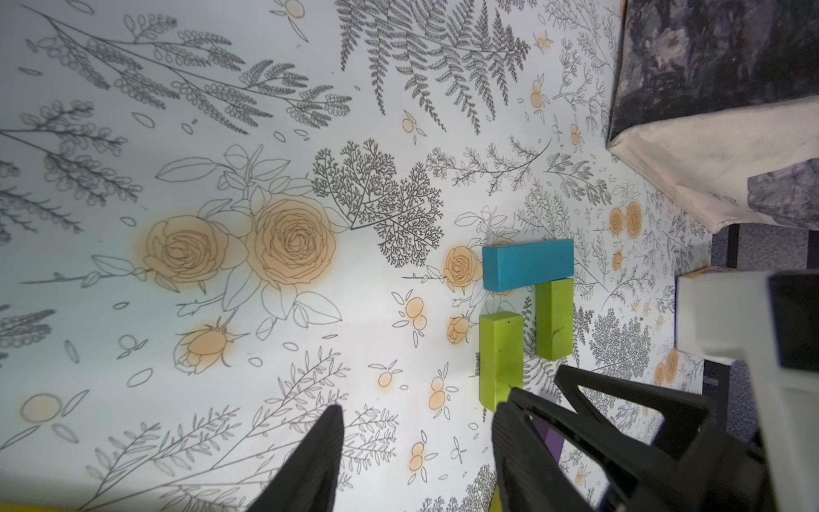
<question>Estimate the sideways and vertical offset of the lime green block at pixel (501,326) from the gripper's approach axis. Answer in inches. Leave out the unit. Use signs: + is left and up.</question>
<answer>[-2.4, -1.6]</answer>
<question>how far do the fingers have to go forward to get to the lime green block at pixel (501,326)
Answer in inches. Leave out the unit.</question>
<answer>3.6</answer>
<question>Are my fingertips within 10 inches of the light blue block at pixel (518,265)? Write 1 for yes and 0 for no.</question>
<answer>1</answer>
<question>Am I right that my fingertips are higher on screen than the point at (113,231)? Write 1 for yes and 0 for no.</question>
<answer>0</answer>
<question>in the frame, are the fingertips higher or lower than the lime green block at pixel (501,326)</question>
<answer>lower</answer>
